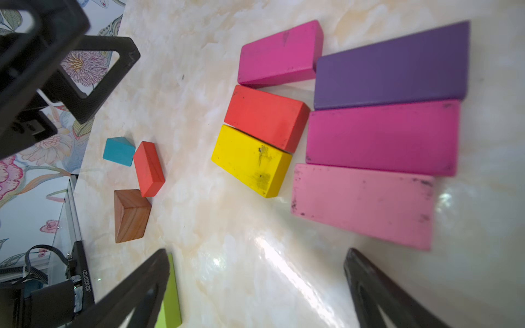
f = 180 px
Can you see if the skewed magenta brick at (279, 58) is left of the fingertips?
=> nope
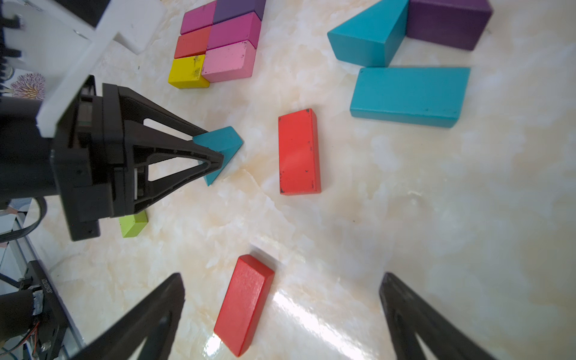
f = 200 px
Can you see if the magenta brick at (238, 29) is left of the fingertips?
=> yep
